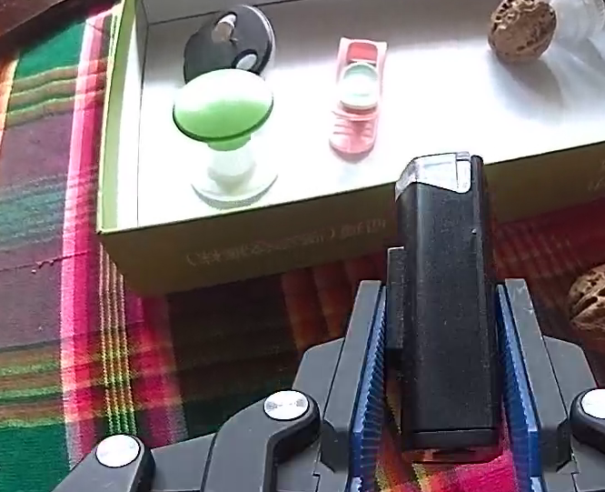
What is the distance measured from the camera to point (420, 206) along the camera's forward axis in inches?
4.59

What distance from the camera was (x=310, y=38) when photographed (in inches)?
9.23

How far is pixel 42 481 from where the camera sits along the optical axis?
0.14 meters

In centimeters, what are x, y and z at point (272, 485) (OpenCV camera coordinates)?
(-0.6, 3.3, 7.2)

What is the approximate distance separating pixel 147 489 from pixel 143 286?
97mm

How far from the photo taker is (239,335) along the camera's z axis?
6.56 inches

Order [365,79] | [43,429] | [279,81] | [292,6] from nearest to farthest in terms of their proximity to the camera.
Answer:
[43,429]
[365,79]
[279,81]
[292,6]

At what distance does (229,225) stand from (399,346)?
0.203ft

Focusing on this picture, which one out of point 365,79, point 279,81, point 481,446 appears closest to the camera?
point 481,446

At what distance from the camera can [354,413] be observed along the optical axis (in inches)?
3.30

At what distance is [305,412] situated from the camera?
0.08 meters

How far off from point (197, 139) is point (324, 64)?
0.08m

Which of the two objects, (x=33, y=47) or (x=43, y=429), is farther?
(x=33, y=47)

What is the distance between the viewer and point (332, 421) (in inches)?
3.24

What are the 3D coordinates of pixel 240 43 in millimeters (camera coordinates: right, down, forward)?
(-26, -76, 206)

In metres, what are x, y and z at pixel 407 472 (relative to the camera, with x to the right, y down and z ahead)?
(0.025, 0.062, 0.141)

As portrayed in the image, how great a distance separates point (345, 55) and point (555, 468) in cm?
16.4

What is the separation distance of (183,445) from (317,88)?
165mm

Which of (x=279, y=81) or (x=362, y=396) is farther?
(x=279, y=81)

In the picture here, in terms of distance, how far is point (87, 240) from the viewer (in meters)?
0.19

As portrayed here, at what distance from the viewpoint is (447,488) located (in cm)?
13.7

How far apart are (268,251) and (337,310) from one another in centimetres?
2.7

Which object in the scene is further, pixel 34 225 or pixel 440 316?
pixel 34 225
